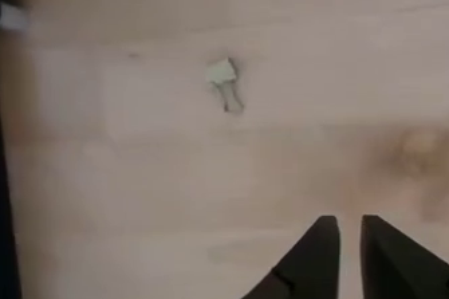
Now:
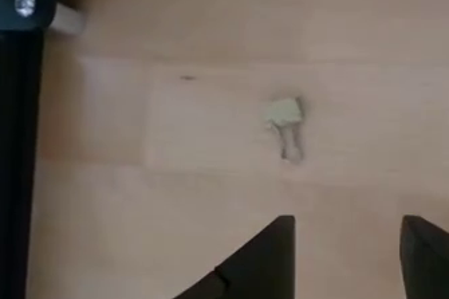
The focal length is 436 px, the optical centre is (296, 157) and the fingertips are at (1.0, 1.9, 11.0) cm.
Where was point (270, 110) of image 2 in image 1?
[209, 73]
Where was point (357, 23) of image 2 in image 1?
out of view
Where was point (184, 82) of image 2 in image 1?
[129, 60]
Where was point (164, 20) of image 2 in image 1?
[101, 7]
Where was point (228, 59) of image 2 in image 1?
[165, 34]
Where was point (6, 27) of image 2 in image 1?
out of view
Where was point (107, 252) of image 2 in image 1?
[90, 220]
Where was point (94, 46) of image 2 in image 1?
[41, 39]
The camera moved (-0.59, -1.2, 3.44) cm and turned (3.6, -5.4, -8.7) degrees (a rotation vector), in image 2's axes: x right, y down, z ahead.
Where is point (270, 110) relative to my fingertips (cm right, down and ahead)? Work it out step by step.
Match in image 1: (209, 73)
Lens distortion: small
Without the rotation = (209, 73) rotated by (-3.6, 5.4, 8.7) degrees = (263, 93)
Shift in y = 93 - 110 = -17 px
Pixels from centre = 93 - 157 = -64 px
Depth = (focal length * move down - pixels from centre * move ahead) / shift = (436 * (-1.2) - (-64) * 3.44) / (-17) = (-523.2 - (-220.16)) / (-17) = -303.04 / (-17) = 17.8 cm
Right of the camera = (x - centre x) * depth / focal length = (270 - 296) * 17.8 / 436 = -1.1 cm
Down from the camera = (y - centre y) * depth / focal length = (110 - 157) * 17.8 / 436 = -1.9 cm
From the fingertips = (right, down, depth) - fingertips = (-1.1, -1.9, 17.8) - (1.0, 1.9, 11.0) = (-2.1, -3.8, 6.8) cm
Between the fingers? no
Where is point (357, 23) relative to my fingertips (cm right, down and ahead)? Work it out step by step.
Match in image 1: out of view, so can't triangulate
Depth ≈ 16.9 cm
Right of the camera = (x - centre x) * depth / focal length = (357 - 296) * 16.9 / 436 = 2.4 cm
Down from the camera = (y - centre y) * depth / focal length = (23 - 157) * 16.9 / 436 = -5.2 cm
From the fingertips = (right, down, depth) - fingertips = (2.4, -5.2, 16.9) - (1.0, 1.9, 11.0) = (1.4, -7.1, 5.9) cm
Between the fingers? no
